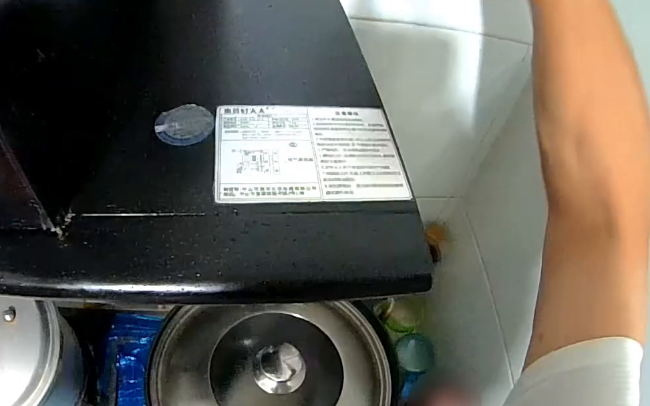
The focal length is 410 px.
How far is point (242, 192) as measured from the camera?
0.562ft

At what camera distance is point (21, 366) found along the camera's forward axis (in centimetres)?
35.9

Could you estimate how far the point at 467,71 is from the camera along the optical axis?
17.69 inches

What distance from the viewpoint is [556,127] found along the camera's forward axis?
241 millimetres

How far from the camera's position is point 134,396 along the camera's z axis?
56.1cm

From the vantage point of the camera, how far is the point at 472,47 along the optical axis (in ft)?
1.378

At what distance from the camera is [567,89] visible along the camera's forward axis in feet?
0.741

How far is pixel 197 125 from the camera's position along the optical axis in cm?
19.0

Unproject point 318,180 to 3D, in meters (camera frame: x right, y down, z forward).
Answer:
(-0.003, -0.010, 0.183)

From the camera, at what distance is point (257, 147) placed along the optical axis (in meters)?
0.188
